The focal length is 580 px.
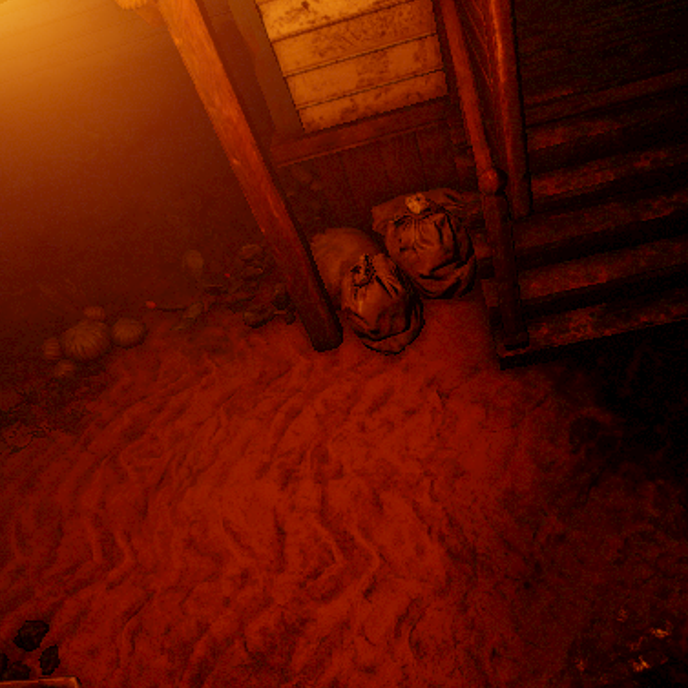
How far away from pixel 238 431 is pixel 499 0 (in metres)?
2.62

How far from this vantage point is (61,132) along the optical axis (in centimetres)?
853

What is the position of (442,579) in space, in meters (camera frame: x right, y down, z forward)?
(0.44, 1.05, 2.52)

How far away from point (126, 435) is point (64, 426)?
0.45 meters

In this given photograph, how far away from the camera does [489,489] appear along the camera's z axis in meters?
2.76

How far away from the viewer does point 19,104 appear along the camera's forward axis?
8.10m

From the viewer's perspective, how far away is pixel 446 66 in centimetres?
372

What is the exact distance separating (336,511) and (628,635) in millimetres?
1449

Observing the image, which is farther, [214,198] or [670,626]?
[214,198]

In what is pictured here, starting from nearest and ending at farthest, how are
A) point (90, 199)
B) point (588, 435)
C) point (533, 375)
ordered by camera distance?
1. point (588, 435)
2. point (533, 375)
3. point (90, 199)

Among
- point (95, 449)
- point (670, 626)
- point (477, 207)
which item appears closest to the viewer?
point (670, 626)

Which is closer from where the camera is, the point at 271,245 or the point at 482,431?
the point at 482,431

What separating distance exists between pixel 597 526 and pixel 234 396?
2374 mm

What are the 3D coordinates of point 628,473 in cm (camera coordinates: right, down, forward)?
(134, 61, 261)

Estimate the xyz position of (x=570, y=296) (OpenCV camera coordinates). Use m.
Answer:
(1.30, -0.27, 3.26)

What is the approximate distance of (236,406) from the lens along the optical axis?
383cm

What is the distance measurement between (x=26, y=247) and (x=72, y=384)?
2.33m

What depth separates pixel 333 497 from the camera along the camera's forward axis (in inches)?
120

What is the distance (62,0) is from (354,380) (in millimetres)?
6567

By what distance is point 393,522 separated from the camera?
2818 mm

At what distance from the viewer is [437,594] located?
2494 mm

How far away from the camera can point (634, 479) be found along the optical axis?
2.59 meters

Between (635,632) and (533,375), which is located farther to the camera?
(533,375)
